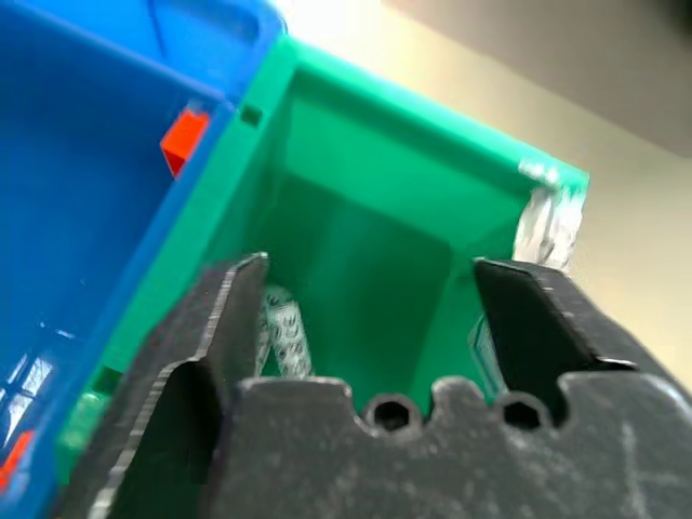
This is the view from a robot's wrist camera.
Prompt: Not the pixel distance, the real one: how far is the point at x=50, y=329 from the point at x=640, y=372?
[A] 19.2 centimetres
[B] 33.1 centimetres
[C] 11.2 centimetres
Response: [A]

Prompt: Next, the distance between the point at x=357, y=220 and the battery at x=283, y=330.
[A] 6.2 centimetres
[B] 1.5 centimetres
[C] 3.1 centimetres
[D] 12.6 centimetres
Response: [A]

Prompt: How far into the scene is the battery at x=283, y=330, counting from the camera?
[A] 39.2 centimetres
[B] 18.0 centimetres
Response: [B]

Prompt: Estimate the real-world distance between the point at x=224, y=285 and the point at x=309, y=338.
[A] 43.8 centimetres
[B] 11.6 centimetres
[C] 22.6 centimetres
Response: [B]

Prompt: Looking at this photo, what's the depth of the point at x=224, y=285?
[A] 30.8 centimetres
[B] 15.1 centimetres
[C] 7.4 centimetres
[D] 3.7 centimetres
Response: [C]

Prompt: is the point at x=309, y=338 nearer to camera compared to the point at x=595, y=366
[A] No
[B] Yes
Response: [A]

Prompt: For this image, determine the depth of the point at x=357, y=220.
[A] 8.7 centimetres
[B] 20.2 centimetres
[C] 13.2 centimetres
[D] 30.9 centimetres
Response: [B]

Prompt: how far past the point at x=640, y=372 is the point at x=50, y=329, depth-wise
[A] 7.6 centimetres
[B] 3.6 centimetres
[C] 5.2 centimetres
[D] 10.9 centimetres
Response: [D]

